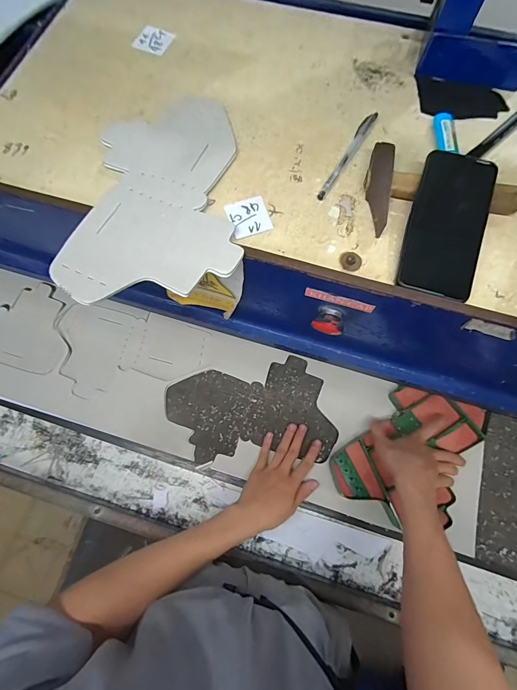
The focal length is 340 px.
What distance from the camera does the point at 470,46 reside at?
421mm

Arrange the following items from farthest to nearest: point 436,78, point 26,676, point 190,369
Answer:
point 190,369 → point 436,78 → point 26,676

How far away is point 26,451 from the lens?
61.2cm

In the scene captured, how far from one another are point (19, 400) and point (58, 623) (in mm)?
426

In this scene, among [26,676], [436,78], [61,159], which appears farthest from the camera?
[436,78]

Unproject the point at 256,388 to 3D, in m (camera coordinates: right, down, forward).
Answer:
(-0.004, 0.081, 0.624)

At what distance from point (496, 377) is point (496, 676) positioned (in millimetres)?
342

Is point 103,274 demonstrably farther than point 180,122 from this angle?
No

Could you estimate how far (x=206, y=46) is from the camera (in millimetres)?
479

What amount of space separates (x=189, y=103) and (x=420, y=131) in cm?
29.9

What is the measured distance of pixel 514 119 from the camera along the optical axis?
41.4cm

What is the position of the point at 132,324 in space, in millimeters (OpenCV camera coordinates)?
(-247, -40, 660)

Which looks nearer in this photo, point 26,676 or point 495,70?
point 26,676

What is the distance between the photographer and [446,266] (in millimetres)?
347

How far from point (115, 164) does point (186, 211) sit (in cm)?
11.2

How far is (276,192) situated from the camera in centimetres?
39.8

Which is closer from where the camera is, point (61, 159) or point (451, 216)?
point (451, 216)

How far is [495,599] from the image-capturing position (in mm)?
545

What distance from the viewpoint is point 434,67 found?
44.7 cm

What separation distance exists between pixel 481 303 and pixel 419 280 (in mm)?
71

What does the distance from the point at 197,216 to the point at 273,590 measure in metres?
0.482

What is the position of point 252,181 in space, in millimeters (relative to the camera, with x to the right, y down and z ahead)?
(-7, -196, 402)

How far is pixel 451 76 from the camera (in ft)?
1.478
